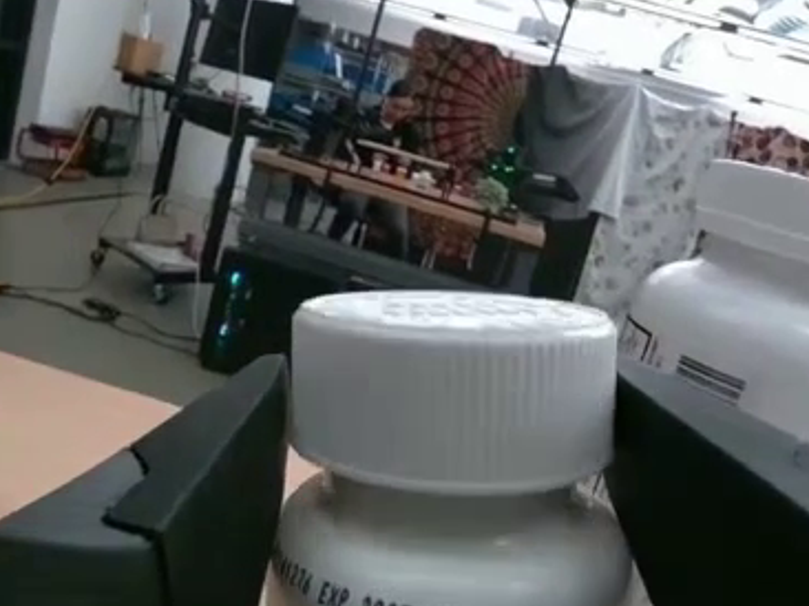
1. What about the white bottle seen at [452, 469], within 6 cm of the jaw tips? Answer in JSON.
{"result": true}
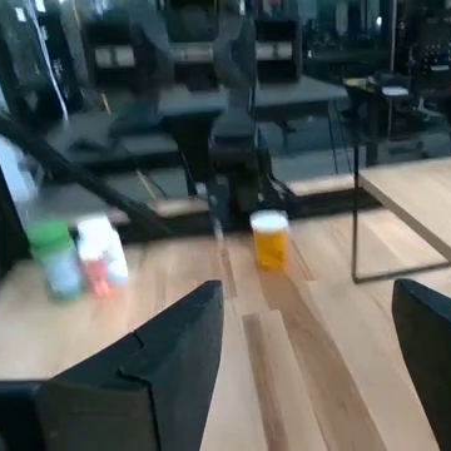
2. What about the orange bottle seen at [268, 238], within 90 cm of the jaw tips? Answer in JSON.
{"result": true}
